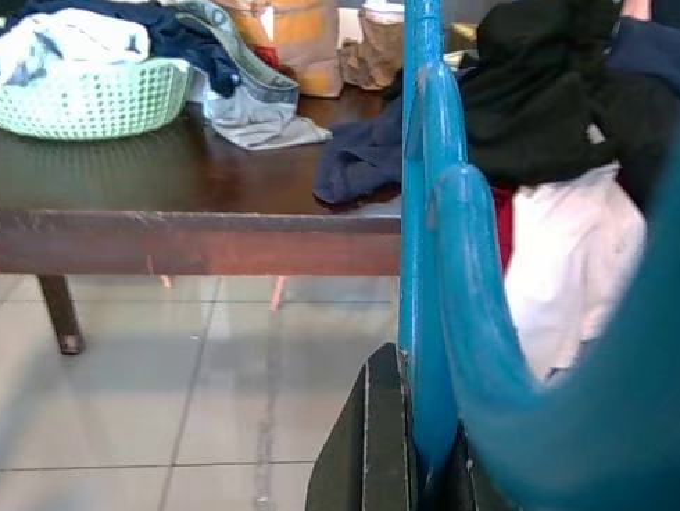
How much more distant from the viewpoint is pixel column 201, row 486 than pixel column 361, row 401? -> The gap is 101.3 cm.
how far pixel column 444, row 153 from pixel column 328, row 84 -> Approximately 75.4 cm.
For this image, is the camera closer to pixel column 444, row 153 or not, when compared with pixel column 360, row 225? -> yes
How far is pixel column 328, row 84 from me, looking through this camera? -> Maybe 81.1 cm.
How distant is pixel column 13, row 152 from pixel column 360, row 225? -> Around 33.3 cm.
Quick check: how far is pixel column 361, row 401 from pixel column 602, row 65? -> Around 55.7 cm.
How far away from the viewer does pixel column 13, row 152 sit? -> Around 56.0 cm.
